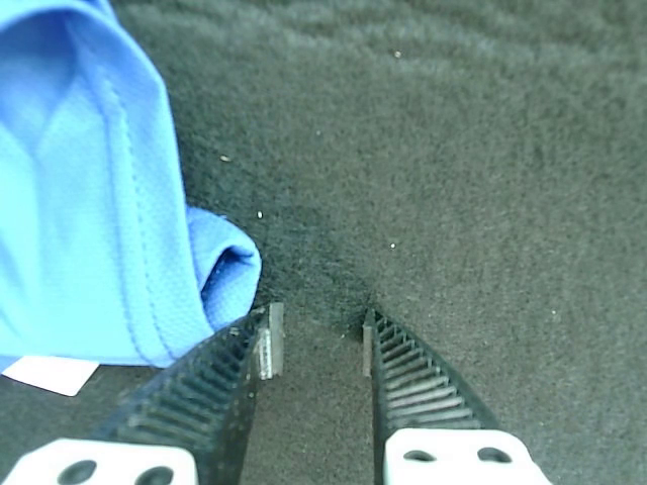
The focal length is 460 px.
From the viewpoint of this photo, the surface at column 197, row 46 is 0.130m away.
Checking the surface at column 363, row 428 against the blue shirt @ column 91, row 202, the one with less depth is the blue shirt @ column 91, row 202.
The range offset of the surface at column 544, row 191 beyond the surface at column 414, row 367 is 0.041m.
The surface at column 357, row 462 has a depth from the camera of 0.172m.
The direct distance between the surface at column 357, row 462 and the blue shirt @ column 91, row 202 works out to 0.130m.
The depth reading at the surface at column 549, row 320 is 0.152m.
